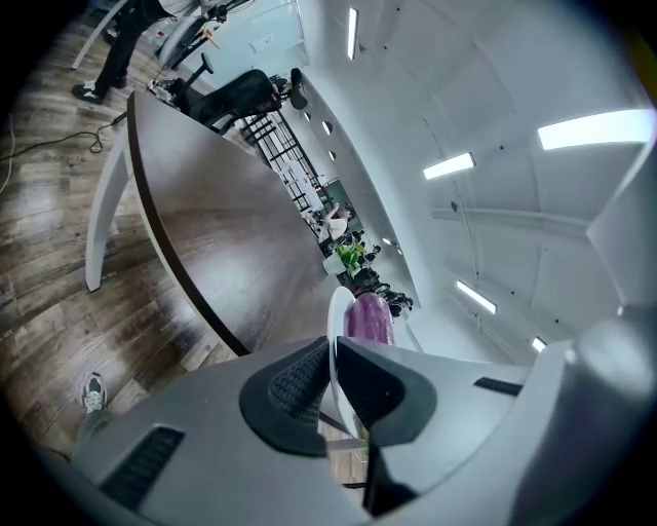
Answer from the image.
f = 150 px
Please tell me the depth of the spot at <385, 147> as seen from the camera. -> Looks like 340.9 centimeters.
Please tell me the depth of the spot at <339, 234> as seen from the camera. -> Looks like 241.9 centimeters.
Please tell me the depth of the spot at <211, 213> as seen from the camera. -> Looks like 21.3 centimeters.
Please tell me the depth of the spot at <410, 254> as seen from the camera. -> Looks like 421.4 centimeters.
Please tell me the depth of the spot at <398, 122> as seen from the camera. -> Looks like 263.9 centimeters.
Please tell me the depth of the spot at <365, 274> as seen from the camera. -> Looks like 529.5 centimeters.
